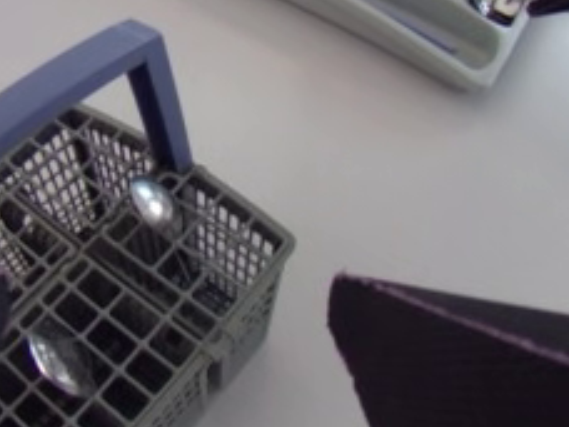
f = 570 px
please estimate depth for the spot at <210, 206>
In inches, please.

10.1 inches

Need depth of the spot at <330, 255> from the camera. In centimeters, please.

38.5 centimeters

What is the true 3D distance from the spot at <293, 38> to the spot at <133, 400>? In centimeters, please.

37.4 centimeters

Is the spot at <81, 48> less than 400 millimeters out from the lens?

yep

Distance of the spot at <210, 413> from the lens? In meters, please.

0.321 meters

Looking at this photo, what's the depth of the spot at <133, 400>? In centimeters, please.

21.8 centimeters

